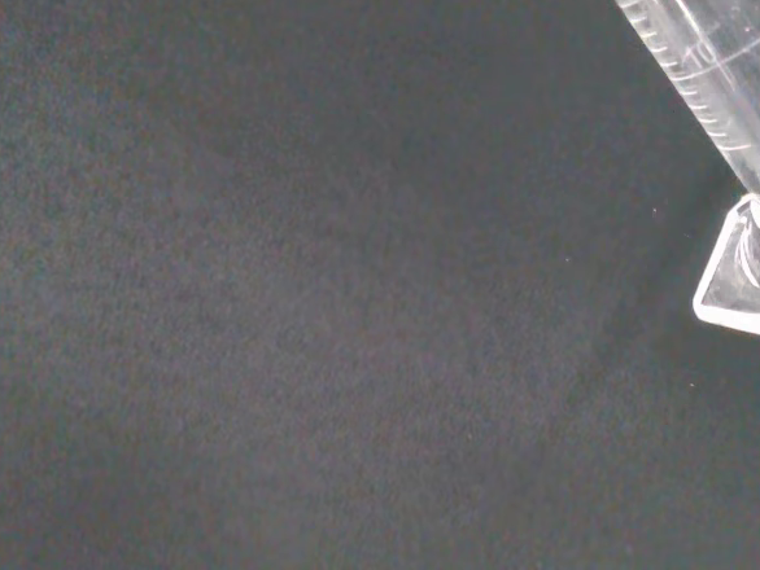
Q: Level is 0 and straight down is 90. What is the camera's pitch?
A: 71 degrees
